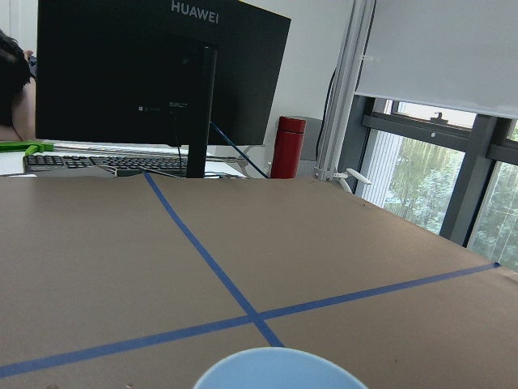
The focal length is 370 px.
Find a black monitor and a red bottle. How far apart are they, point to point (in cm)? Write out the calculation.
Black monitor: pixel (126, 65), depth ≈ 68.1 cm
Red bottle: pixel (290, 129), depth ≈ 82.3 cm
Difference across the image ≈ 32.3 cm
Depth difference = 82.3 − 68.1 = 14.2 cm
Total distance = √(difference across the image² + depth difference²) = √(32.3² + 14.2²) = 35.3 cm
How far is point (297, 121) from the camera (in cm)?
82.3
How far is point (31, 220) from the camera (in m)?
0.42
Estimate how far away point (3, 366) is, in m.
0.23
